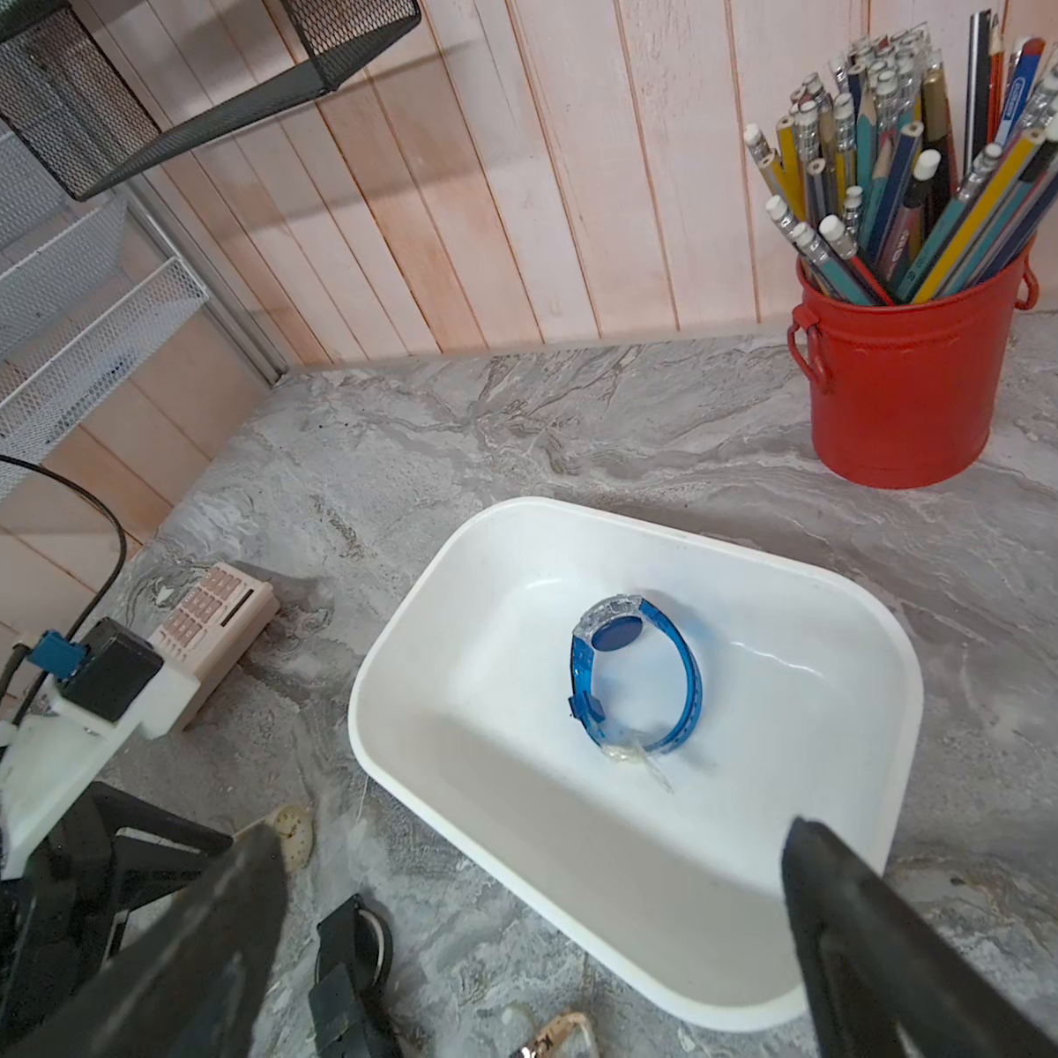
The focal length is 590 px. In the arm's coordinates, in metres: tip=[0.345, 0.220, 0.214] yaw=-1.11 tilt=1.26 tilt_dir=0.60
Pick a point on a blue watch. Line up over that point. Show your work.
Blue watch: pixel (614, 622)
Going straight down, the gripper lands at: (711, 998)
Offset right in the image ≈ -0.029 m
Offset up in the image ≈ 0.158 m
Image right, in the arm's axes = (cos(yaw), sin(yaw)) = (cos(-1.11), sin(-1.11)) = (0.445, -0.896)
Image up, in the arm's axes = (-sin(yaw), cos(yaw)) = (0.896, 0.445)
Move = offset right * image right + offset up * image up = -0.029 * (0.445, -0.896) + 0.158 * (0.896, 0.445) = (0.129, 0.096) m
New position = tip + move = (0.345, 0.220) + (0.129, 0.096) = (0.474, 0.316) m
Length of the move = sqrt(0.129^2 + 0.096^2) = 0.161 m
Lined up before moving (within 0.02 m)? 0.161 >= 0.02, so no
